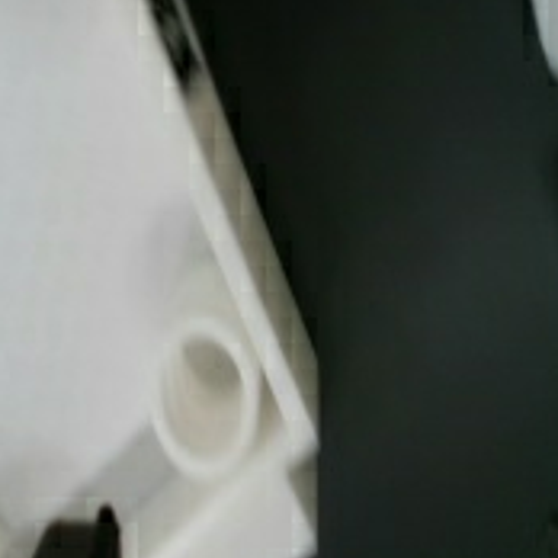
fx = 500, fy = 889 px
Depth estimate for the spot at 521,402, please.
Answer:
0.183 m
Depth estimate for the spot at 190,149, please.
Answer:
0.142 m
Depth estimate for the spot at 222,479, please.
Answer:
0.169 m
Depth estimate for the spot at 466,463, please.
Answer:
0.190 m
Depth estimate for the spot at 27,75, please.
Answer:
0.163 m
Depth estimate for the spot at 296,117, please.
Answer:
0.161 m
